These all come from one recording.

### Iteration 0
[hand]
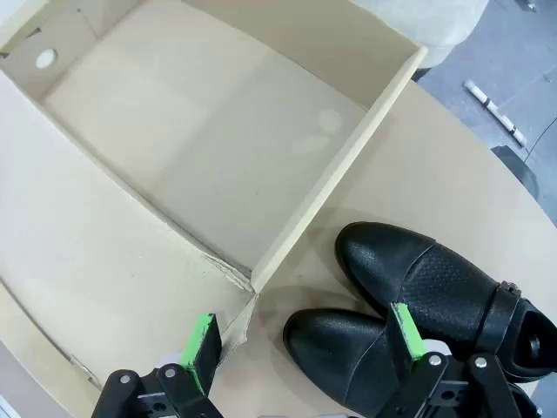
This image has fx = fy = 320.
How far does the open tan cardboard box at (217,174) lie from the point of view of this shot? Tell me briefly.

About 28.5 cm from the camera.


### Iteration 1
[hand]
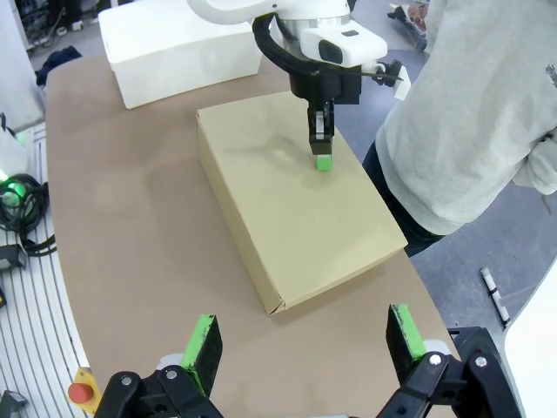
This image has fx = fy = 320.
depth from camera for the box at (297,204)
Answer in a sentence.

That's 44.3 cm.

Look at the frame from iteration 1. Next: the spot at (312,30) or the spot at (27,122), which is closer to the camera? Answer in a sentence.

The spot at (312,30) is nearer.


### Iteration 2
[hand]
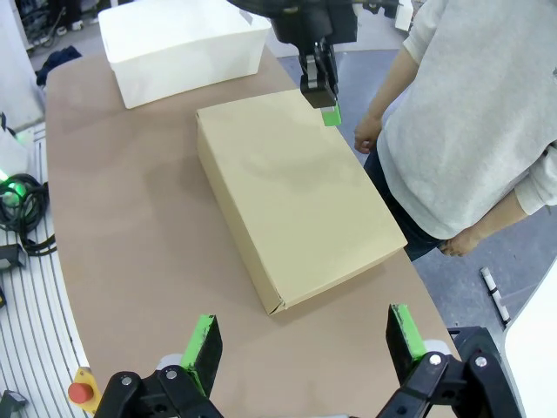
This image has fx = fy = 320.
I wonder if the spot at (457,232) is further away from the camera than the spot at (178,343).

yes

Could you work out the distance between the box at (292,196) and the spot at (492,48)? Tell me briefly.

Somewhere around 42.6 cm.

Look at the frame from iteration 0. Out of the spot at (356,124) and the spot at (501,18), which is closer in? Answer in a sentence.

The spot at (356,124) is nearer the lens.

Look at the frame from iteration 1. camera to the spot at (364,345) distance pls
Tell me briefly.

49.0 cm.

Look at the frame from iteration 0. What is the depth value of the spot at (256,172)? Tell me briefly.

Depth: 28.9 cm.

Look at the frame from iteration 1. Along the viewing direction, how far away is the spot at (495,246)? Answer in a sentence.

The camera is 171.6 cm from the spot at (495,246).

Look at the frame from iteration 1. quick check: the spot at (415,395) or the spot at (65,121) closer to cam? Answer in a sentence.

The nearer one is the spot at (415,395).

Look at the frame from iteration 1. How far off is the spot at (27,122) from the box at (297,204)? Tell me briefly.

216.9 cm or so.

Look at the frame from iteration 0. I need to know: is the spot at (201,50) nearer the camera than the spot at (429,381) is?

no

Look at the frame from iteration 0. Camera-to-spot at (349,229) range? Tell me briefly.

Estimated at 26.3 cm.

